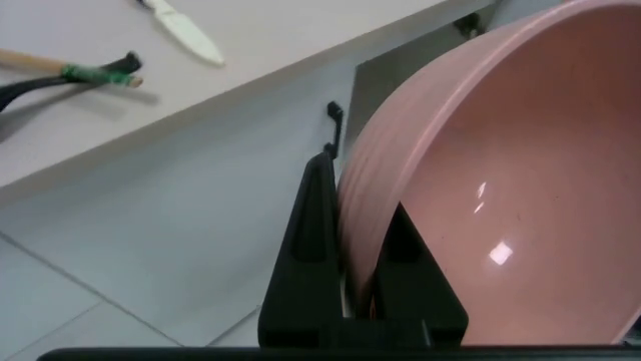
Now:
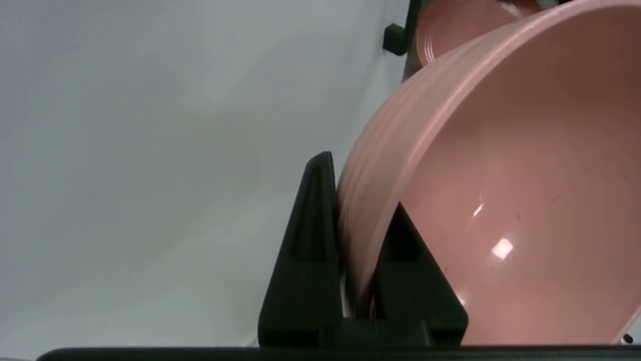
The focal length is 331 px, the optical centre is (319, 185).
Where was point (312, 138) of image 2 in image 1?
[281, 198]
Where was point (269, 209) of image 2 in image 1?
[253, 235]
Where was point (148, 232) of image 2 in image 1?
[189, 245]
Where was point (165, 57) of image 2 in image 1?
[215, 175]
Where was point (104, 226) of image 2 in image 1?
[173, 241]
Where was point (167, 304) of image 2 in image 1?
[187, 285]
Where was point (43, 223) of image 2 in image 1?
[152, 239]
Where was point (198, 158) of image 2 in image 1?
[220, 211]
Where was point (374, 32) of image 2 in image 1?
[318, 148]
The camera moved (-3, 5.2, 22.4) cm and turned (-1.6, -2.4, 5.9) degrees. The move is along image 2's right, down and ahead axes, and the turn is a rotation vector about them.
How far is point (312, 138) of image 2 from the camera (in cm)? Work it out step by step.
In image 1: (281, 198)
Lens distortion: small
Without the rotation = (281, 198) rotated by (1.6, 2.4, -5.9) degrees = (296, 192)
Parallax in y = 192 - 138 = 54 px
Pixels from centre = 192 - 185 = 7 px
Depth = (focal length · move down - pixels from centre · move ahead) / parallax = (331 · 5.2 - 7 · 22.4) / 54 = (1721.2 - 156.8) / 54 = 1564.4 / 54 = 29.0 cm
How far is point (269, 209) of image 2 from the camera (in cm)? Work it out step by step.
In image 1: (253, 235)
Lens distortion: small
Without the rotation = (253, 235) rotated by (1.6, 2.4, -5.9) degrees = (272, 231)
Parallax in y = 231 - 209 = 22 px
Pixels from centre = 231 - 185 = 46 px
Depth = (focal length · move down - pixels from centre · move ahead) / parallax = (331 · 5.2 - 46 · 22.4) / 22 = (1721.2 - 1030.4) / 22 = 690.8 / 22 = 31.4 cm
